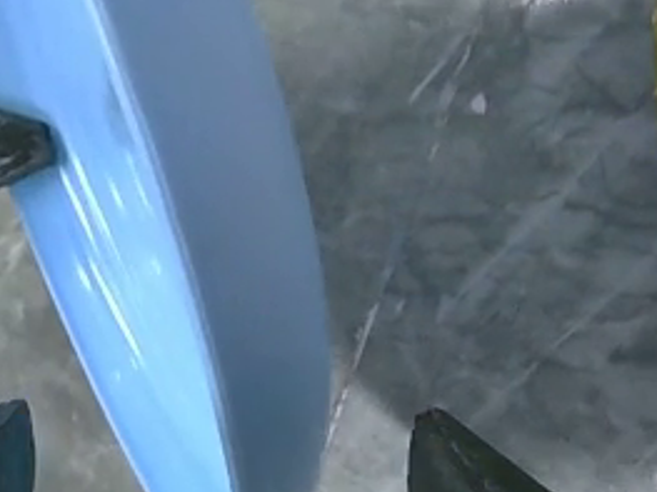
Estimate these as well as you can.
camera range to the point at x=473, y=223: 274 millimetres.
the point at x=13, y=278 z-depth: 430 millimetres.
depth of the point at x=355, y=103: 302 millimetres.
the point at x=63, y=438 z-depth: 400 millimetres.
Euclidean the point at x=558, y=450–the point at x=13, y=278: 269 millimetres.
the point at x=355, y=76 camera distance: 303 millimetres.
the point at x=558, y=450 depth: 253 millimetres.
